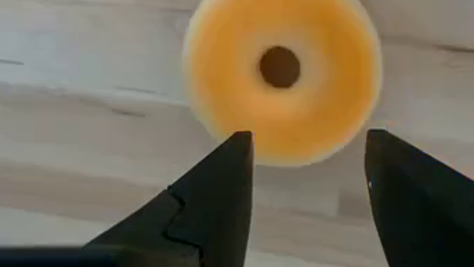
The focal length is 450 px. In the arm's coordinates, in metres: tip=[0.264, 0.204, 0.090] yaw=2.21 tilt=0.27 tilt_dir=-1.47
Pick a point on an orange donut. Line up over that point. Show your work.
Orange donut: at (282, 56)
Going straight down, the gripper lands at: (345, 90)
Gap right in the image ≈ -0.026 m
Gap up in the image ≈ 0.012 m
Image right, in the arm's axes = (cos(yaw), sin(yaw)) = (cos(2.21), sin(2.21)) = (-0.597, 0.803)
Image up, in the arm's axes = (-sin(yaw), cos(yaw)) = (-0.803, -0.597)
Move = gap right * image right + gap up * image up = -0.026 * (-0.597, 0.803) + 0.012 * (-0.803, -0.597) = (0.006, -0.028) m
New position = tip + move = (0.264, 0.204) + (0.006, -0.028) = (0.270, 0.176) m
Length of the move = sqrt(0.006^2 + (-0.028)^2) = 0.029 m
Lined up to begin with (within 0.02 m)? 0.029 >= 0.02, so no
